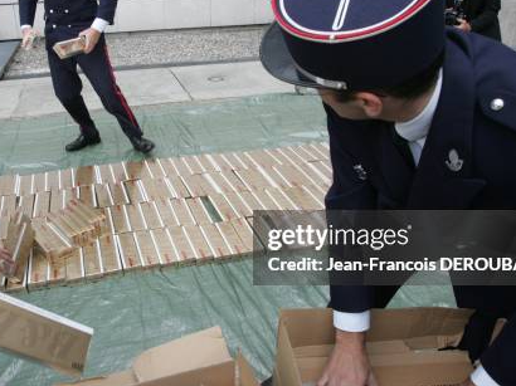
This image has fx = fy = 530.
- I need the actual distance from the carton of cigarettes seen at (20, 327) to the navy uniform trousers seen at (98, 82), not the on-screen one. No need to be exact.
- About 84 in
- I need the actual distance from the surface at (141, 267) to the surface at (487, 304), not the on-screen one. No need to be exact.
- About 45 in
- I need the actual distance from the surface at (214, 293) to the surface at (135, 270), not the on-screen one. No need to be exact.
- About 12 in
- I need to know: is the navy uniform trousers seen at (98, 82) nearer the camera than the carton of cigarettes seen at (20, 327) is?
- No
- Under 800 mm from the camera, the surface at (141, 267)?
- No
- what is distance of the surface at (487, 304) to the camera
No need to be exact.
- About 45 in
